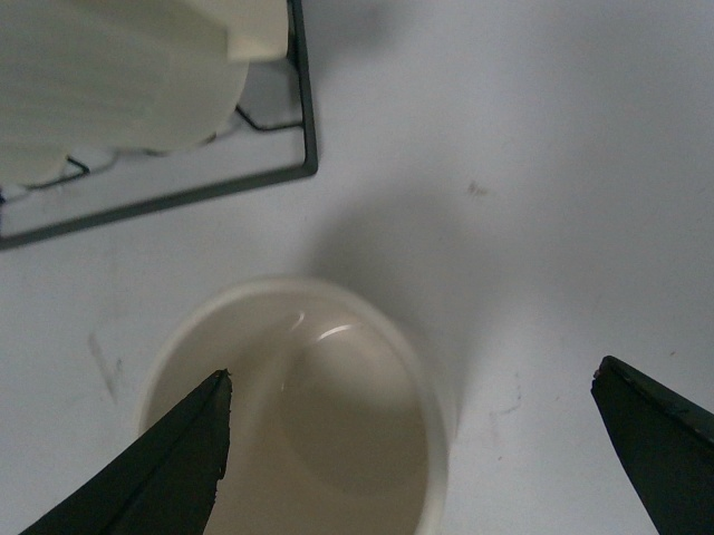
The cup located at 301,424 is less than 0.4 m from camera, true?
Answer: Yes.
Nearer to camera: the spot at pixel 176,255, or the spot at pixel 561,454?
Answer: The spot at pixel 561,454.
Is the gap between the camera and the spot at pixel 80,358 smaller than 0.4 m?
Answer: Yes.
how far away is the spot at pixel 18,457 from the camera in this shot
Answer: 0.251 m.
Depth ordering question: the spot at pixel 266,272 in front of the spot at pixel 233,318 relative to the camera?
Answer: No.
